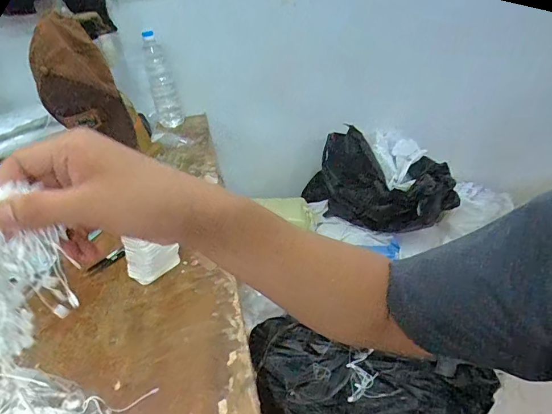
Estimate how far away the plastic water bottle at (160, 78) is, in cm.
116.4
